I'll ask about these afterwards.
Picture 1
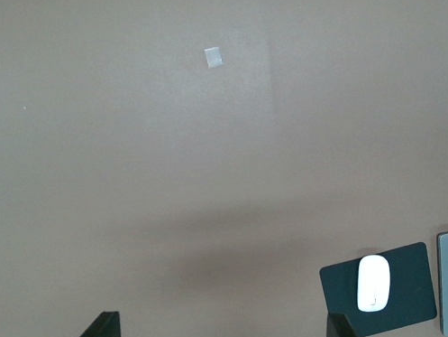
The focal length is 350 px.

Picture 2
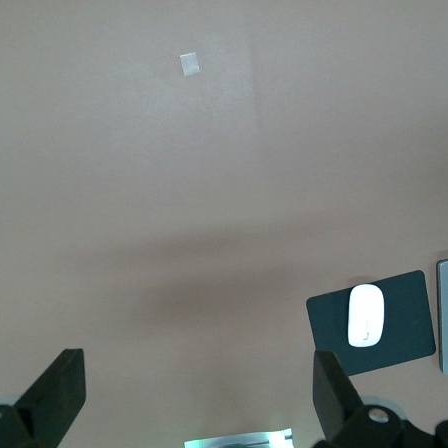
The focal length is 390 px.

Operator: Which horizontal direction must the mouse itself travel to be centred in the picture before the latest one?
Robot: left
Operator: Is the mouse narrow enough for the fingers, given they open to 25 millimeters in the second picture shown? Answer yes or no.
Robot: no
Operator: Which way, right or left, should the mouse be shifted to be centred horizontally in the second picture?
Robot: left
